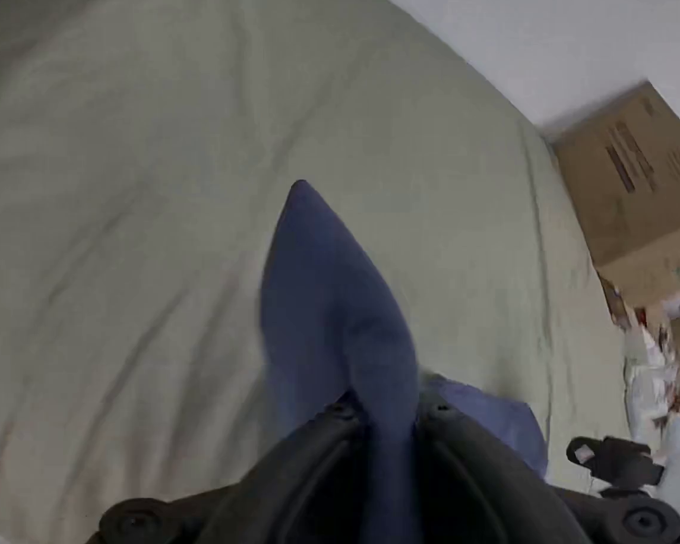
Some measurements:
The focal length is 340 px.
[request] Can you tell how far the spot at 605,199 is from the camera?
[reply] 834 mm
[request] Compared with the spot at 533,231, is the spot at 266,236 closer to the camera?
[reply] Yes
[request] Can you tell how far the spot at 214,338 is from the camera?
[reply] 245 mm
